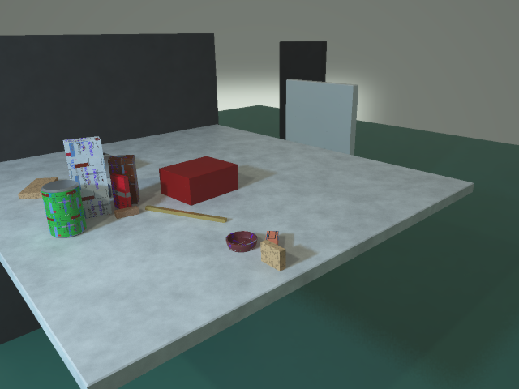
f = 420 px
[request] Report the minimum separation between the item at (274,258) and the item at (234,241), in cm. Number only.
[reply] 4.1
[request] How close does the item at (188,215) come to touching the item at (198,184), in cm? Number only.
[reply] 5.2
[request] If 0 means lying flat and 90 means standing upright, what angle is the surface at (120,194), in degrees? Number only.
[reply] 90
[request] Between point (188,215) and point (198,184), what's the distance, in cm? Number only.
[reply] 10.1
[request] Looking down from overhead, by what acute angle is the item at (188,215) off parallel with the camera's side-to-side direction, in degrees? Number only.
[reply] 23
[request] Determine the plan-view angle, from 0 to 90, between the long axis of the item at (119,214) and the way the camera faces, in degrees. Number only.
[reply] 59
